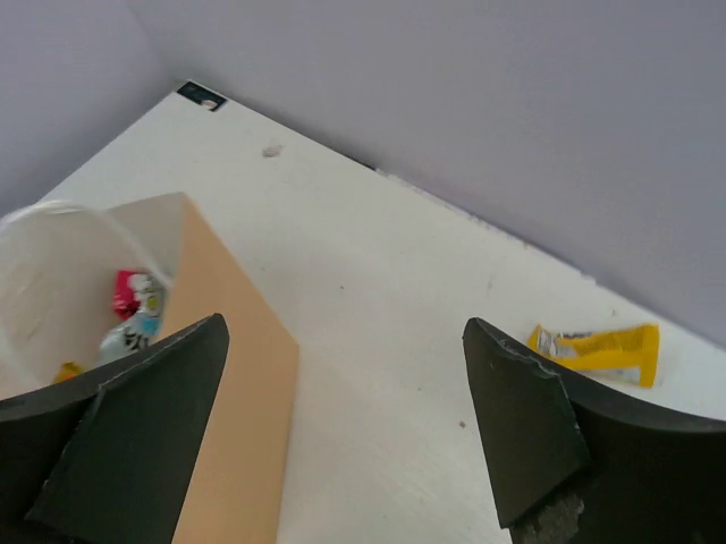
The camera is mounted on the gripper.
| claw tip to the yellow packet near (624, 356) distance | 37.2 cm |
